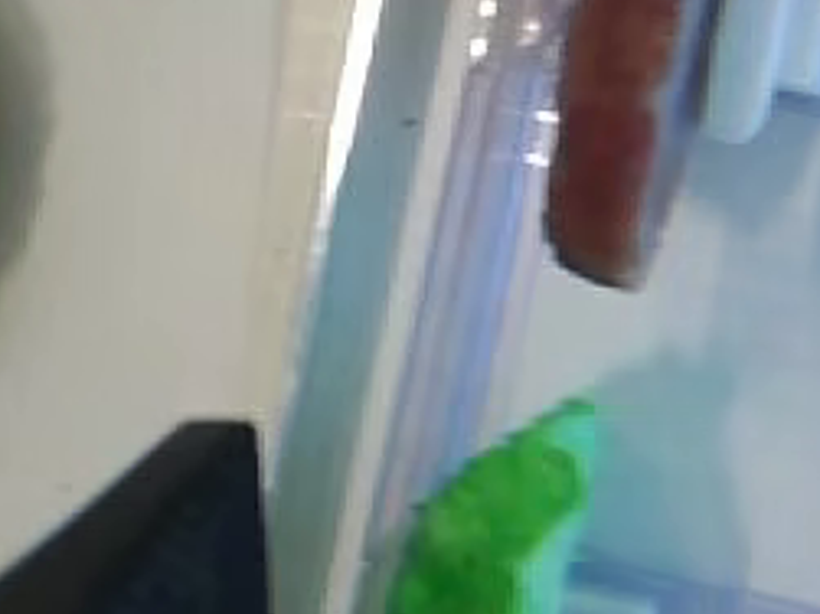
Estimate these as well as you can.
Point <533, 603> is 7.9 cm above the work surface.
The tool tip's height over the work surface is 17.6 cm.
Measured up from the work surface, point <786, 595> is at 0.0 cm.
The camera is 29.4 cm above the work surface.
